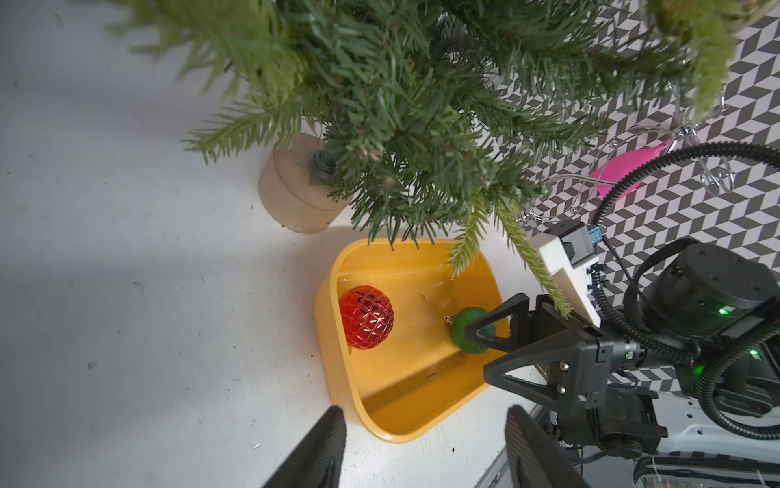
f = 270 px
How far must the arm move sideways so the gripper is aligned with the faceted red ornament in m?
0.039 to the left
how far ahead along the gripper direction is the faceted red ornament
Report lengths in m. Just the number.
0.152
